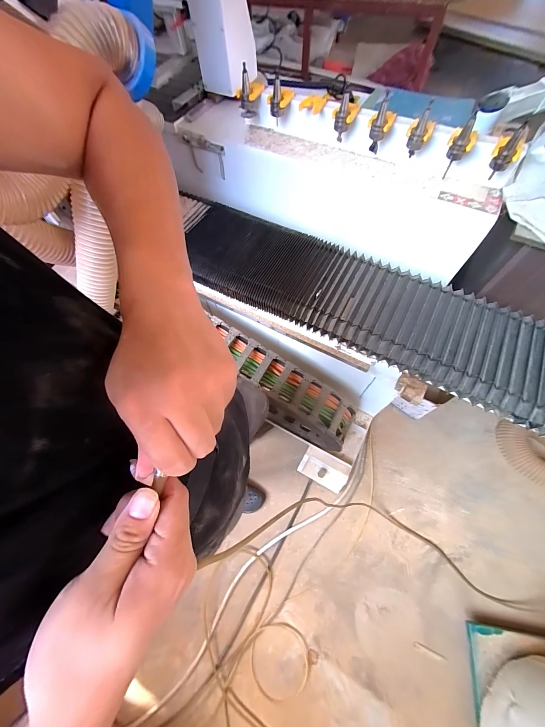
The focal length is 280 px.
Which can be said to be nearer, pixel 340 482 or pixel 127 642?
pixel 127 642

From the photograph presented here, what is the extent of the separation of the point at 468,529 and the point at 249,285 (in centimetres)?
150.1

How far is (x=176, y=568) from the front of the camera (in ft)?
0.550

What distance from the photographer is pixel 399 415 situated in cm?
153.7

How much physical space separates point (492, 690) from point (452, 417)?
1027 millimetres

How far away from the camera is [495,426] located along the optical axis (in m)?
1.478

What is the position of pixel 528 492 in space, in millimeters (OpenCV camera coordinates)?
(1240, 627, 1337)

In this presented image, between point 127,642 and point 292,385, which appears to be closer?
point 127,642

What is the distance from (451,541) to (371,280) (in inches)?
49.36

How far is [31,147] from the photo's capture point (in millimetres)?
204

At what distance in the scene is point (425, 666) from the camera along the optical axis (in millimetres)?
1105

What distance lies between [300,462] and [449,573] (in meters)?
0.821

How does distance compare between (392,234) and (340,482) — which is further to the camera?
(340,482)

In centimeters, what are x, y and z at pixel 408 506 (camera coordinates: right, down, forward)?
(65.1, 68.5, 131.8)

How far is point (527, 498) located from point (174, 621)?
1744mm

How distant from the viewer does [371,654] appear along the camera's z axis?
113.1 centimetres

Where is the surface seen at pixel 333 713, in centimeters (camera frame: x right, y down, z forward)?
(24.3, 138.5, 109.0)

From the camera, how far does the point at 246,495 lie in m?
1.326

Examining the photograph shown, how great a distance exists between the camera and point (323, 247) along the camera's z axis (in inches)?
41.21

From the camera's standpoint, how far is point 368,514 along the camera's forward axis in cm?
133.9

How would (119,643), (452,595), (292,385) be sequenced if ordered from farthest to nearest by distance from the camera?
1. (452,595)
2. (292,385)
3. (119,643)

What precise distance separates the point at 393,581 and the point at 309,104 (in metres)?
1.922

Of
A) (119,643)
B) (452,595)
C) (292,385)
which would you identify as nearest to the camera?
(119,643)
